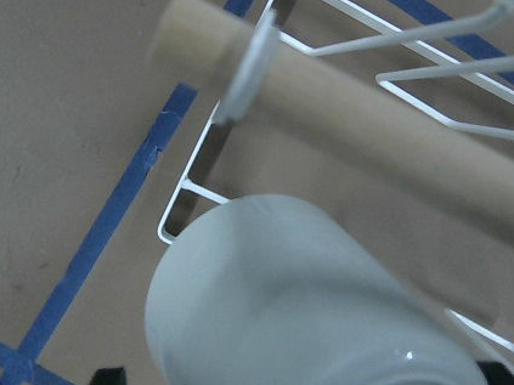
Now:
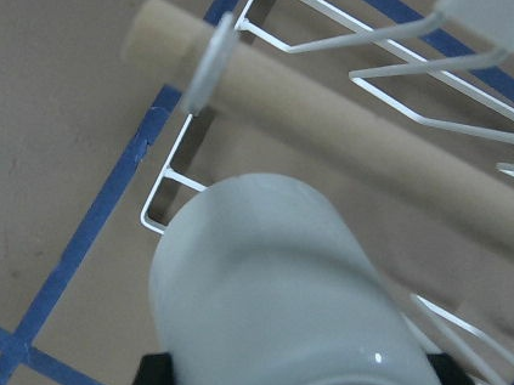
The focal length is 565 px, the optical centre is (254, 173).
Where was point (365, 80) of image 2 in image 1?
[393, 83]
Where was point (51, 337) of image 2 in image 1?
[56, 354]
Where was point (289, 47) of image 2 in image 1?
[312, 50]
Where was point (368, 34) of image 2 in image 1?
[397, 35]
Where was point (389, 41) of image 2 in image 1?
[419, 43]
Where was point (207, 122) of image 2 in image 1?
[226, 129]
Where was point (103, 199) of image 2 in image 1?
[113, 209]
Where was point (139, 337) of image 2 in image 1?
[149, 354]
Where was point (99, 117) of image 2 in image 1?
[108, 122]
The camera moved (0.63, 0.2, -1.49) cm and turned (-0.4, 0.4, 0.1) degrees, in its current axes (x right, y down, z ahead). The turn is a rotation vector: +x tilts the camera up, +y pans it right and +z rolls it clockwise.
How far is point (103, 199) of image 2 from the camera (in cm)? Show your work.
Same point in image 1: (113, 209)
Lens distortion: small
Without the rotation = (113, 209) rotated by (0.4, -0.4, -0.1) degrees = (109, 205)
Parallax in x = 109 - 103 = 6 px, too small to triangulate
Depth by eye ≈ 27.5 cm
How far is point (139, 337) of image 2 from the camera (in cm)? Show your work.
Same point in image 1: (149, 354)
Lens distortion: small
Without the rotation = (149, 354) rotated by (0.4, -0.4, -0.1) degrees = (145, 350)
Parallax in y = 350 - 337 = 13 px
Pixels from centre = 350 - 173 = 177 px
Depth = (focal length * move down - pixels from centre * move ahead) / parallax = (565 * 0.2 - 177 * (-1.49)) / 13 = (113 - (-263.73)) / 13 = 376.73 / 13 = 29.0 cm
